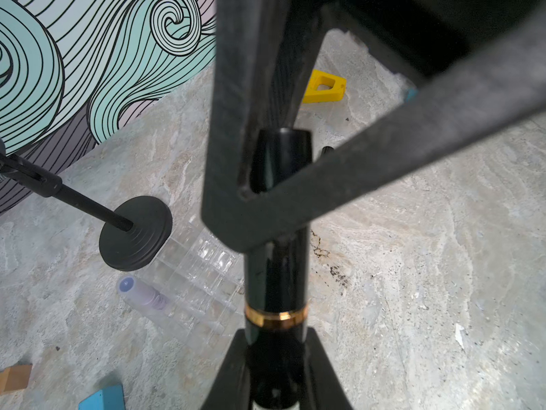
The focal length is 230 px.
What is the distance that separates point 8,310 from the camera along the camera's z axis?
343 mm

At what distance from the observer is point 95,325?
0.305m

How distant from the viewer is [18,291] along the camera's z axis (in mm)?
355

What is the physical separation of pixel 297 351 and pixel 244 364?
17 mm

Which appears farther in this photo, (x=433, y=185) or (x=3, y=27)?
(x=3, y=27)

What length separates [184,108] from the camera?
0.480 metres

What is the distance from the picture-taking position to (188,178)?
1.282ft

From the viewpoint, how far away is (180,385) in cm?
25.4

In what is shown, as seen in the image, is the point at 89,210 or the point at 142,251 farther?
the point at 142,251

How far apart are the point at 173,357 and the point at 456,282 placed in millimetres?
329

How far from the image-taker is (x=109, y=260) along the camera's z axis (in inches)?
13.05

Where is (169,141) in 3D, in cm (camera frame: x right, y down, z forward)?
(-19.8, -11.3, 44.3)

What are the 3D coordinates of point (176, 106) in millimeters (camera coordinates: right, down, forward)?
(-204, -193, 488)

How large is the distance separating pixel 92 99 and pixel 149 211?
28.8 cm

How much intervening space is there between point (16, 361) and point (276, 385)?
0.442 m

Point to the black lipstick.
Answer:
[278,276]

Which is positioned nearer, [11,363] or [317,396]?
[317,396]

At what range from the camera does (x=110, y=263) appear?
331 mm
